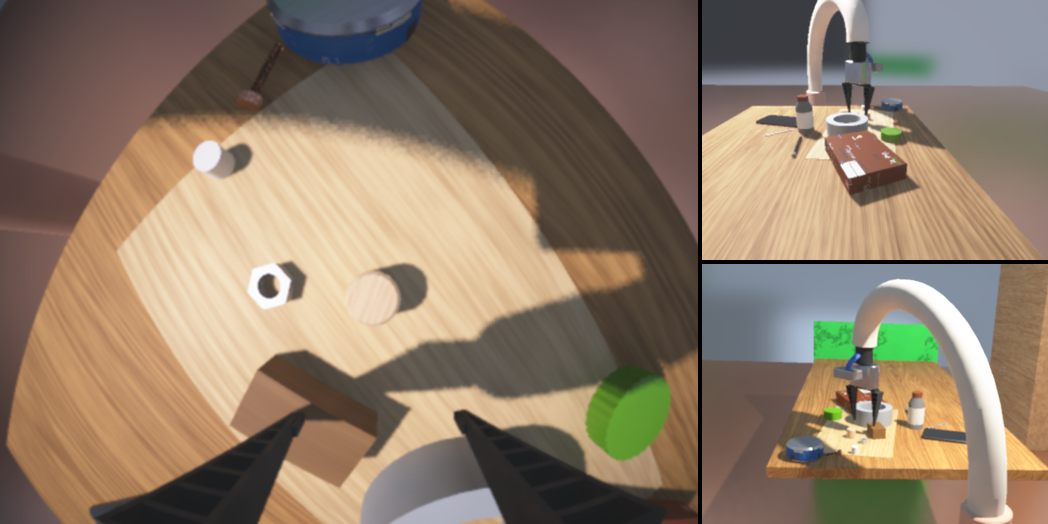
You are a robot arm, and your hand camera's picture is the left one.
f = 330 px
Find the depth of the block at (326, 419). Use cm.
13.2
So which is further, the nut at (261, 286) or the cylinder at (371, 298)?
nut
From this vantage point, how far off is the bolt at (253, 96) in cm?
15.3
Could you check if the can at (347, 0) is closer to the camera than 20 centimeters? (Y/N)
Y
